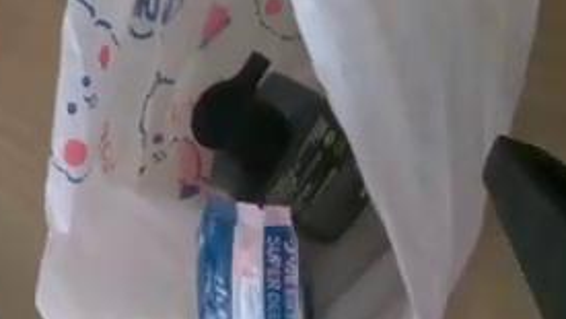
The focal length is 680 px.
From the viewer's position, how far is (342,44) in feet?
0.856

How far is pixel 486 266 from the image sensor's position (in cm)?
35.0

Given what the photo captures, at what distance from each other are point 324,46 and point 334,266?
15.9 cm

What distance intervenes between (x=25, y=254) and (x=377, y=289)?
0.279m

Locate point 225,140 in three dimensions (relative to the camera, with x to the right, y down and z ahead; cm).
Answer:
(-2.7, -0.8, 30.5)

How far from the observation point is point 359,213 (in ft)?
1.278

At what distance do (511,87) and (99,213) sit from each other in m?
0.212

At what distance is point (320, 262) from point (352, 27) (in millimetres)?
163

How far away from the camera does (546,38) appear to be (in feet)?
1.235

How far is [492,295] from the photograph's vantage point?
344 mm

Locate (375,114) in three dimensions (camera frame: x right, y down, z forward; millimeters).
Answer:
(34, -17, 266)

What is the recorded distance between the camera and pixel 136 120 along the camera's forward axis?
374 mm

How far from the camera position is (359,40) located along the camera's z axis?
26.3cm

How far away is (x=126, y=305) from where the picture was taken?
1.129ft

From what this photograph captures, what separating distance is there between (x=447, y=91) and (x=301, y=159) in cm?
7.5

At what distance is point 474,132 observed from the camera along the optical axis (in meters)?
0.312

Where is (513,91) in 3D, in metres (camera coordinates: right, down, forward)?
(0.108, -0.032, 0.349)

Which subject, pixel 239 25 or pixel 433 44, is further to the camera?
pixel 239 25

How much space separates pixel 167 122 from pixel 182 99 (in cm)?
1.7
